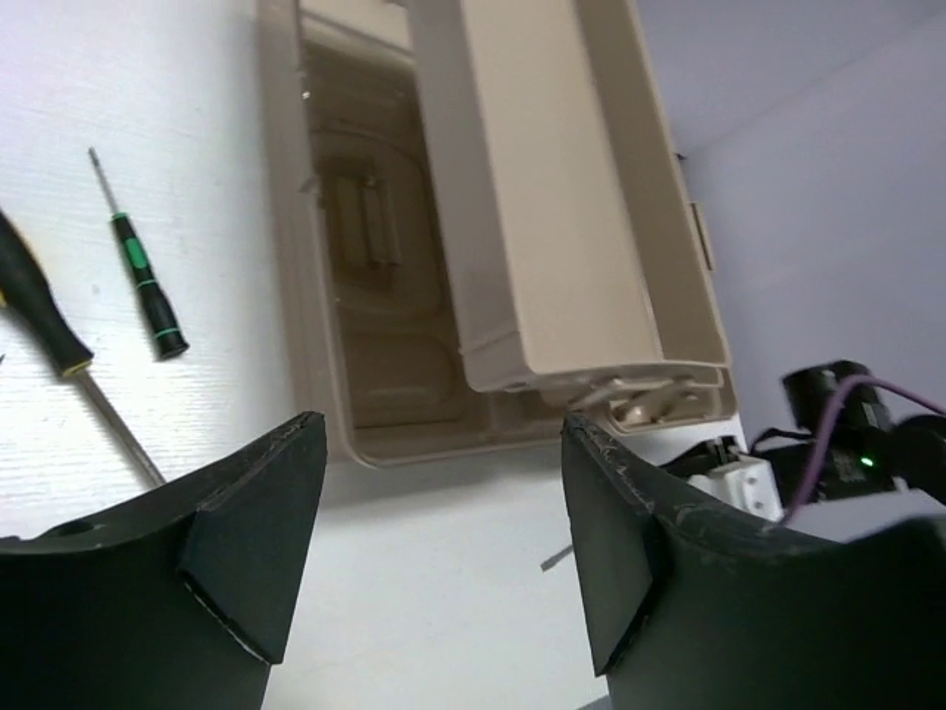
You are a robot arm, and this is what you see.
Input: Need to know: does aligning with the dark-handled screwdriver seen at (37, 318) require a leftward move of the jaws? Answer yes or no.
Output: yes
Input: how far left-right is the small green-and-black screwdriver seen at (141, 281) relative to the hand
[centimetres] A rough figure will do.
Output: 20 cm left
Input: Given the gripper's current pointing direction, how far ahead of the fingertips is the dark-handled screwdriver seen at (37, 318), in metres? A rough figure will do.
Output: 0.14 m
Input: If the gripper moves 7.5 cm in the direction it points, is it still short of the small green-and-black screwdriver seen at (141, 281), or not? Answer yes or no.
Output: yes
